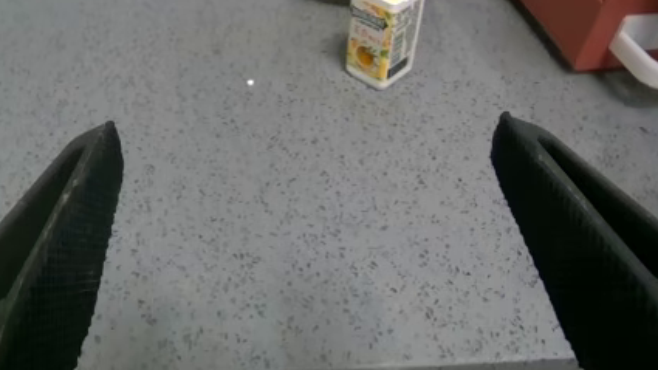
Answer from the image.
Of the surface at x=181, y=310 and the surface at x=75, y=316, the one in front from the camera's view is the surface at x=75, y=316.
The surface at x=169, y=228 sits 30.7 centimeters from the camera.
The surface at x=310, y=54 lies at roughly 43.3 centimeters from the camera.
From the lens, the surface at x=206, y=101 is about 38.8 centimeters away.
